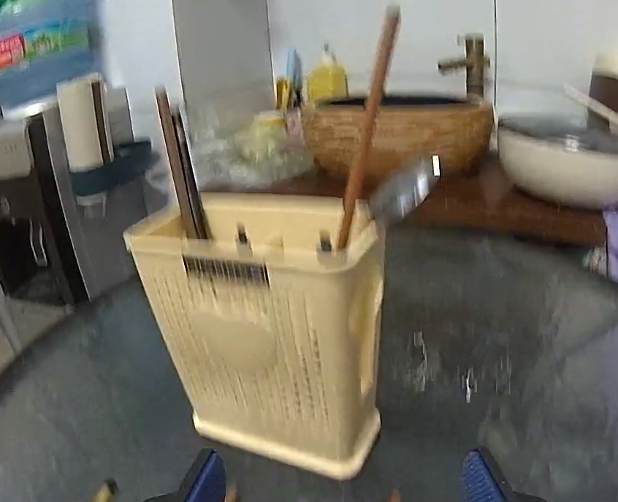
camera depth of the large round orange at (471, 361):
No large round orange visible
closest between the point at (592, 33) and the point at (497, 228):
The point at (497, 228)
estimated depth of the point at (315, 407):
24.8 centimeters
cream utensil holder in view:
Yes
